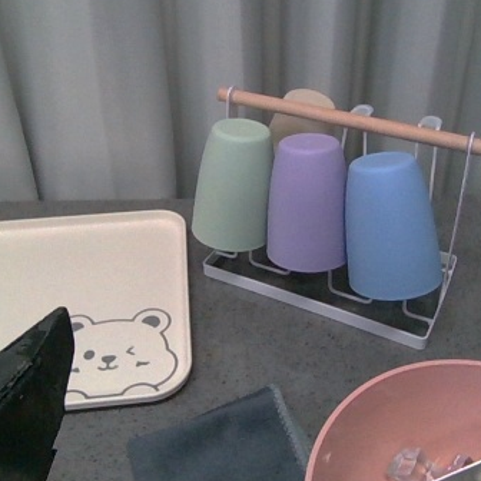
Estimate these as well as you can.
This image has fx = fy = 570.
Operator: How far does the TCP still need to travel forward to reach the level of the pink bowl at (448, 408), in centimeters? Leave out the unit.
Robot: 16.3
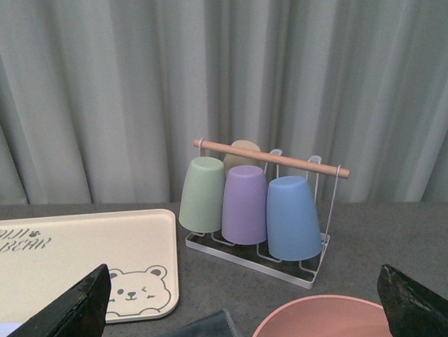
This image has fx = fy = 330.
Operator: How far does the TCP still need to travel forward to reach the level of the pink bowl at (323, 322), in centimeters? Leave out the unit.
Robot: 16.3
